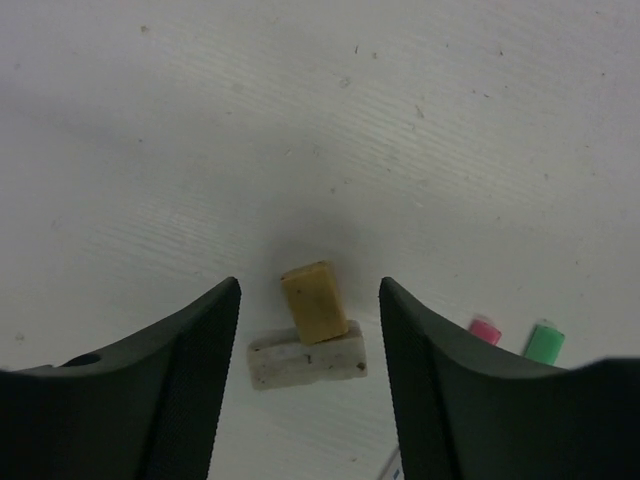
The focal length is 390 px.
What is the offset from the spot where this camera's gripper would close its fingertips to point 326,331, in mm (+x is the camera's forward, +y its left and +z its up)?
(24, -8, -15)

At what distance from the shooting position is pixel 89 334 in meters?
0.185

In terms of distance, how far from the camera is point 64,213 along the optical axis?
6.84 inches

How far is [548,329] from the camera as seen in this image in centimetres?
18.2

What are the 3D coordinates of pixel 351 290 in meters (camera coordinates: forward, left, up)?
(0.182, -0.012, -0.022)

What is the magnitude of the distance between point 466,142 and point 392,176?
0.035 m

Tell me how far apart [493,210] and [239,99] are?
12.2cm

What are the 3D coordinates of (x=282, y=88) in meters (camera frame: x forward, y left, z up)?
(0.164, 0.018, 0.065)

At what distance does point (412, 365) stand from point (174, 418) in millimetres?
57

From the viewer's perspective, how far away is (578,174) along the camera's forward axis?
0.172 m

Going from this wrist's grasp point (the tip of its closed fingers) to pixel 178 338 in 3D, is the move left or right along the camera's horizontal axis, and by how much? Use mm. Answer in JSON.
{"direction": "left", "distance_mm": 26}

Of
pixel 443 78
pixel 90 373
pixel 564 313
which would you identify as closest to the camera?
pixel 90 373

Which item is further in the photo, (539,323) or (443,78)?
(539,323)

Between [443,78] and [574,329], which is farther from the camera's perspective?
[574,329]

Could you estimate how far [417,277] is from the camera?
0.181m

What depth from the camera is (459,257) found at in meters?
0.179

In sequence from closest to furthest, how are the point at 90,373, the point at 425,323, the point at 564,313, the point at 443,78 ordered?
the point at 90,373
the point at 425,323
the point at 443,78
the point at 564,313

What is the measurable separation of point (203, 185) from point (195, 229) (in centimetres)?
2.0

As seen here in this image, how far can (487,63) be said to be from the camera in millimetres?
163

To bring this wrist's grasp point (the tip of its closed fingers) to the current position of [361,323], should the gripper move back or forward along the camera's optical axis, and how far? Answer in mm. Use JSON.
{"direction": "forward", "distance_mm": 37}

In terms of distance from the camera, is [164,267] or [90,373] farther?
[164,267]

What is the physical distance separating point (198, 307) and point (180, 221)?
2.86 inches

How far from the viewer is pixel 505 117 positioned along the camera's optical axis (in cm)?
16.7

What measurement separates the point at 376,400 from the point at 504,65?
16.4 centimetres

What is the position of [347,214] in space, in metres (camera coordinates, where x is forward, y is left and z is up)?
(0.175, -0.009, 0.013)

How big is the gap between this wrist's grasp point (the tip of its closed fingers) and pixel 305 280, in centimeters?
2.1

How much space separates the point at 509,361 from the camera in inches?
2.96
